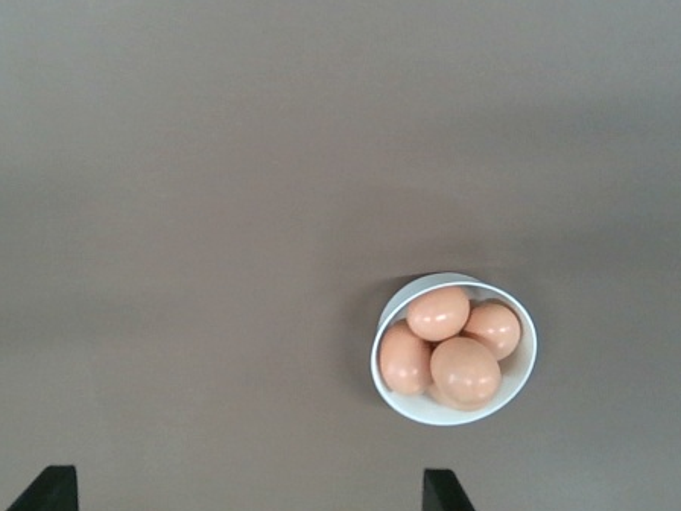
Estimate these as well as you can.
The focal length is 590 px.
Query: Work out how far left or right the bowl at (420, 408) is from the claw.
A) left 11cm B) right 11cm
Result: B) right 11cm
Query: How far is the tan-orange egg at (494, 326) in front of your fingers, counting only the direction they point?
A) 54cm B) 115cm C) 244cm D) 26cm
Result: D) 26cm
Query: if the hand moves 10cm straight ahead, does it still fall short of the bowl at (420, 408)
A) Yes B) No
Result: A) Yes
